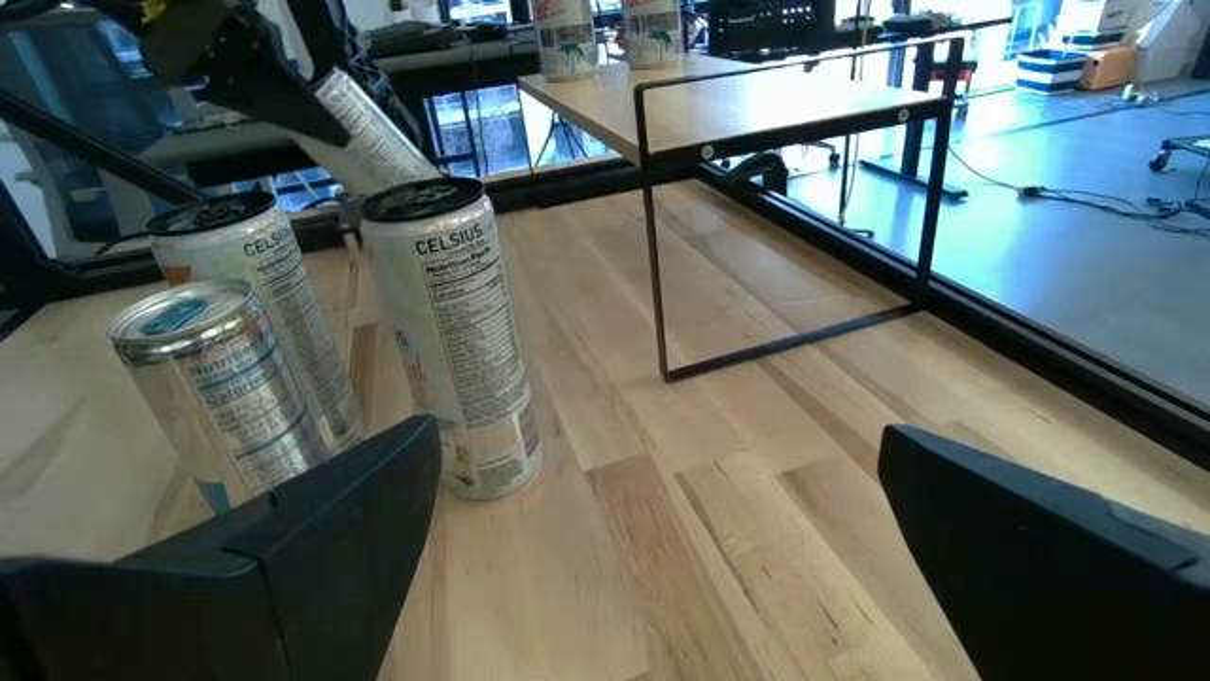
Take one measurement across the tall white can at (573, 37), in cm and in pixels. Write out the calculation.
Physical size ≈ 5.1 cm
Edges: (539, 41), (592, 35)
Size in pixels = √((592 - 539)² + (41 - 35)²) = 53 px
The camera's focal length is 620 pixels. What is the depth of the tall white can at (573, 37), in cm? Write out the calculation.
Depth = focal length · physical size / size in pixels = 620 · 5.1 / 53 = 59.7 cm
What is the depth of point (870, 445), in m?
0.33
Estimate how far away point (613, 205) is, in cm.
72.0
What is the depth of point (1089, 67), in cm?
364.9
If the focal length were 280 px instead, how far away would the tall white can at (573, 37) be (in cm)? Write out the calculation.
Depth = focal length · physical size / size in pixels = 280 · 5.1 / 53 = 26.9 cm
